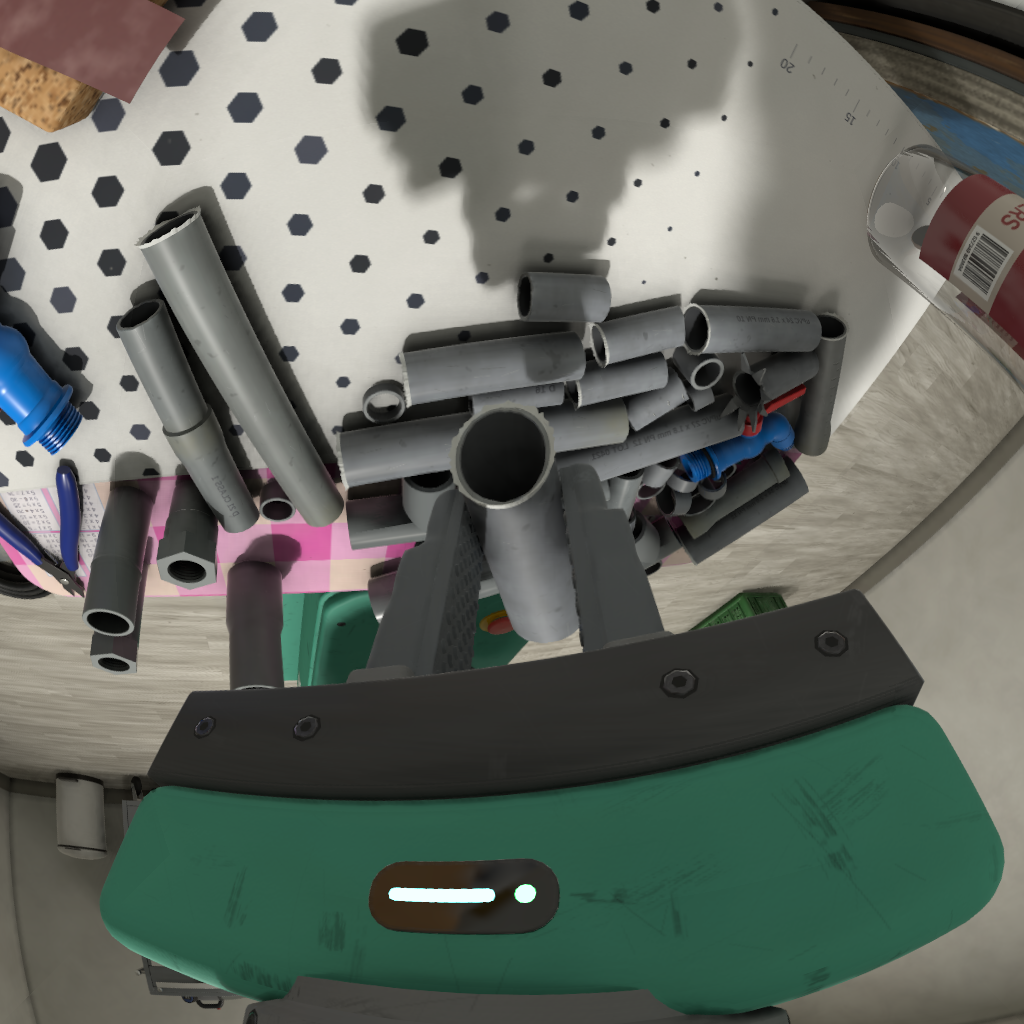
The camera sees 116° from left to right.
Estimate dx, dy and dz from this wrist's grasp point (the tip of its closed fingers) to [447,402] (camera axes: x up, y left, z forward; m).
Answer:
(0.050, 0.033, 0.084)

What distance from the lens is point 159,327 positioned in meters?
0.14

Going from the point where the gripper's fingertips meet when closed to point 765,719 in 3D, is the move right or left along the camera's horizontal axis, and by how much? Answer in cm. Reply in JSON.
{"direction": "right", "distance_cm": 2.6}

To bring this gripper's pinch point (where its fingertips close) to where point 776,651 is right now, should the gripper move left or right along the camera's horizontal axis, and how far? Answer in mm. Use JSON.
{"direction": "right", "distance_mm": 31}

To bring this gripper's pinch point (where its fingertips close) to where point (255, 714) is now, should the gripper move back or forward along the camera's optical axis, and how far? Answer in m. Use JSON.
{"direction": "back", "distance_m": 0.086}

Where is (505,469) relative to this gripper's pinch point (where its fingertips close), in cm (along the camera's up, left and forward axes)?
(1.1, 0.4, -0.2)

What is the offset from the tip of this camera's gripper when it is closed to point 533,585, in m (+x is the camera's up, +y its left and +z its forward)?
(-0.023, -0.004, -0.007)

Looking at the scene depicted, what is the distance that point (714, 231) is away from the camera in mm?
194

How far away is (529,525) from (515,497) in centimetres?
2.6

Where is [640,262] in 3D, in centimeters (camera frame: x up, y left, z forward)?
(11.0, -5.7, 20.1)

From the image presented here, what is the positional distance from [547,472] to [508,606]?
0.171ft

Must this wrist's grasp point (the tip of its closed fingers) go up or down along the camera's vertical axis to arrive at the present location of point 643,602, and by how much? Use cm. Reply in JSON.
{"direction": "down", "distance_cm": 1.8}

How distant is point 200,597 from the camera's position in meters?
0.74

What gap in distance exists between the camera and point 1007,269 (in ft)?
0.41

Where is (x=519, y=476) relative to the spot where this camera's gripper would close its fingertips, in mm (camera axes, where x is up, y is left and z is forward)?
(9, 0, -1)

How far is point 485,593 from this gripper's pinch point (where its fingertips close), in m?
0.19

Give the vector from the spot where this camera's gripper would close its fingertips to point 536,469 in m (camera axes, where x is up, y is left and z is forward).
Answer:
(0.010, -0.005, -0.005)

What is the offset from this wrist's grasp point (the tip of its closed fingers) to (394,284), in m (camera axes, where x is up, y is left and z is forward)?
(0.087, 0.049, 0.028)

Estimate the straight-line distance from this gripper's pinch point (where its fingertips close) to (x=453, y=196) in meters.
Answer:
0.12

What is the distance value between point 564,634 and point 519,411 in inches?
2.91
